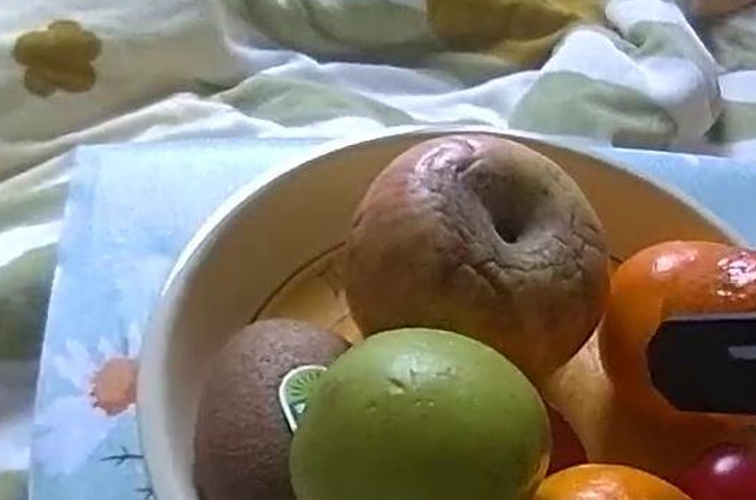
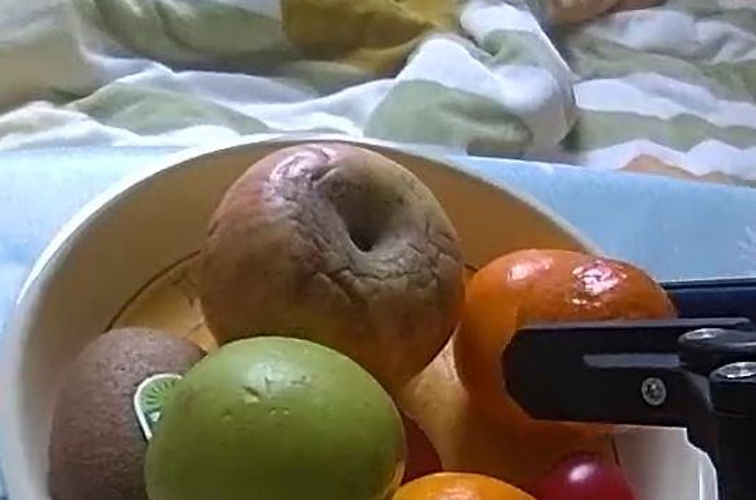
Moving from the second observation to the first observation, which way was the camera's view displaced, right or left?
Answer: Left
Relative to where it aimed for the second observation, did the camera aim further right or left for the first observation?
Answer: Left
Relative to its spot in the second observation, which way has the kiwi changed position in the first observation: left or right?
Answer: Right
